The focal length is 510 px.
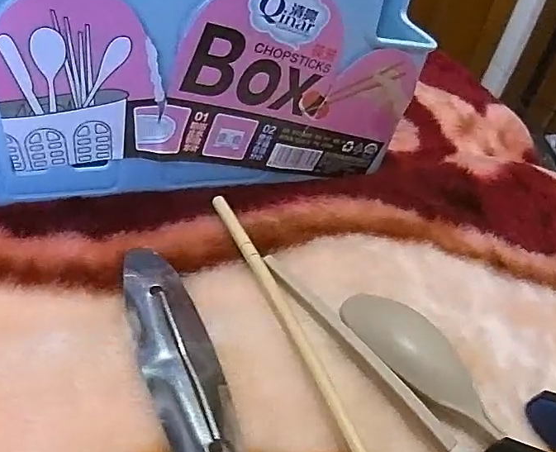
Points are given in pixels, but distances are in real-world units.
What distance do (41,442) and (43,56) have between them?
11.4 cm

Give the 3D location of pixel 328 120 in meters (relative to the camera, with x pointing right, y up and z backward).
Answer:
(0.021, 0.044, -0.206)

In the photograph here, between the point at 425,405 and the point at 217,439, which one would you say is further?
the point at 425,405

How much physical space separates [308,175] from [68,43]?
117mm

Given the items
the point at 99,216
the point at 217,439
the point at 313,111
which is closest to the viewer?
the point at 217,439

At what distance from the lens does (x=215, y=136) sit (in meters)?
0.187

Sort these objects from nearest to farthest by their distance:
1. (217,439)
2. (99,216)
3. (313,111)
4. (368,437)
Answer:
(217,439) < (368,437) < (99,216) < (313,111)

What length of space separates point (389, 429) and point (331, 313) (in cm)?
4.1

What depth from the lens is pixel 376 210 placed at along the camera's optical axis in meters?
0.218

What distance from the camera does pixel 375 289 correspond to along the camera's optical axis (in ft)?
0.592

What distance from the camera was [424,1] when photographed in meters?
1.302

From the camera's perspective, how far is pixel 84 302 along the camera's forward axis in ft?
0.472

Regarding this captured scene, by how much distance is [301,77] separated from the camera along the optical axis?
184 millimetres

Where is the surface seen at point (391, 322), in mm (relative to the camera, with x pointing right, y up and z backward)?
(39, -31, -170)

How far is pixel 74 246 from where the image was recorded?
0.523ft

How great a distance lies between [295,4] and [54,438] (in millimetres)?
151

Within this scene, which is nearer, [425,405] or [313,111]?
[425,405]

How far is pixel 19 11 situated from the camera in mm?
128

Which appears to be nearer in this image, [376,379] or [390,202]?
[376,379]

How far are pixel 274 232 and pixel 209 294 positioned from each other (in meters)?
0.041

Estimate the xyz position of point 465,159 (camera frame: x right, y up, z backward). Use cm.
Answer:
(12.1, 4.8, -31.4)

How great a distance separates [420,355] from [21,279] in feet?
0.428

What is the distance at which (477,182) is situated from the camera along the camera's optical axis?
0.850 ft
